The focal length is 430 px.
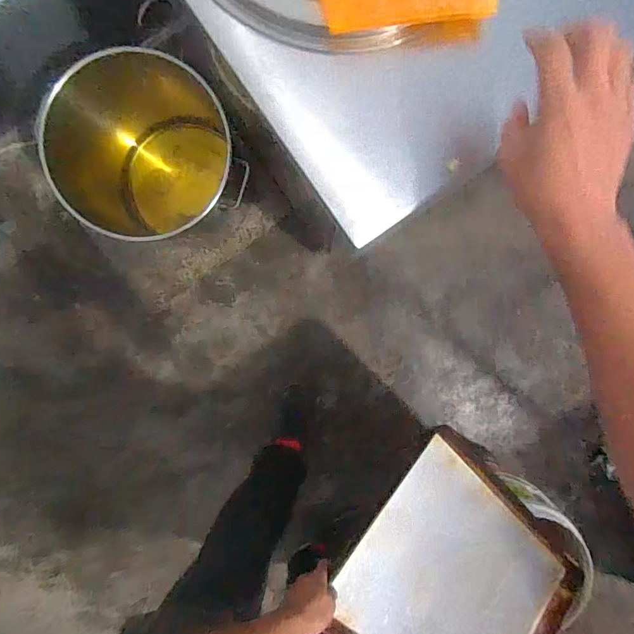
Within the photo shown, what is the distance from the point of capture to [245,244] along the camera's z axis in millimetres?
1268

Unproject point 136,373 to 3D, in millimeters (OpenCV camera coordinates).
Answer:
(-539, 172, 1346)

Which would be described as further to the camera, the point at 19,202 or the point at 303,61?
the point at 19,202

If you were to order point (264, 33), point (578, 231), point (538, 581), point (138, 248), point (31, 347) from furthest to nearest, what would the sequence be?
point (31, 347) > point (138, 248) > point (538, 581) > point (264, 33) > point (578, 231)

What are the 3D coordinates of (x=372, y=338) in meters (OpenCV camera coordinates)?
(0.173, 0.066, 1.296)

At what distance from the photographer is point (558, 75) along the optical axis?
12.25 inches

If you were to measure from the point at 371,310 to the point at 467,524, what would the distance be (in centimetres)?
62.9

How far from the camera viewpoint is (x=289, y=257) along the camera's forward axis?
128.2 cm

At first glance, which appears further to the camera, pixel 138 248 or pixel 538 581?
pixel 138 248

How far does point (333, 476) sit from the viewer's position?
133.7cm

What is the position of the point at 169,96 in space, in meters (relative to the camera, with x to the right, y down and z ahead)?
(-0.370, -0.563, 1.134)

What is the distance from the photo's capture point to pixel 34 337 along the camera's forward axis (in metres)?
1.380

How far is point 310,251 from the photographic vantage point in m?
1.268

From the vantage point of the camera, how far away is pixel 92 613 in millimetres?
1395

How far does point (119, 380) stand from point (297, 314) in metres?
0.585

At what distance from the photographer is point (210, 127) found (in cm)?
121.5

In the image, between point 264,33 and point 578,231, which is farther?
point 264,33

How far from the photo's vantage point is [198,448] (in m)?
1.327

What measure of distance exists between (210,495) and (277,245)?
0.776 metres

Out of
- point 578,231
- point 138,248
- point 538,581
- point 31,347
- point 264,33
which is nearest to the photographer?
point 578,231

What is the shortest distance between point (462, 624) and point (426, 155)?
0.940 metres

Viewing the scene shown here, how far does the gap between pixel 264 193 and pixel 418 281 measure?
1.687 feet

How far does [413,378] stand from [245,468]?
575 millimetres
